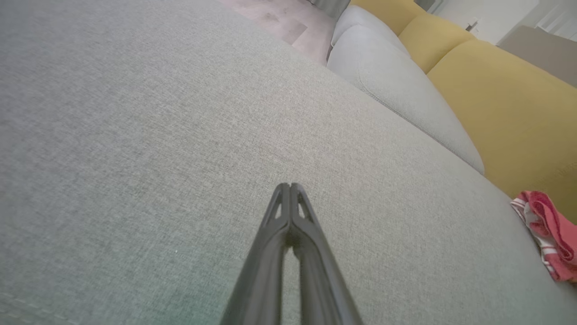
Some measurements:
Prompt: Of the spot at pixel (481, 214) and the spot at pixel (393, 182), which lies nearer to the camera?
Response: the spot at pixel (393, 182)

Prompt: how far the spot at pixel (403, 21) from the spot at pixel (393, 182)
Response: 281.7 centimeters

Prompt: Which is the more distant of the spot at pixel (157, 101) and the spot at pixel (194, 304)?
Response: the spot at pixel (157, 101)

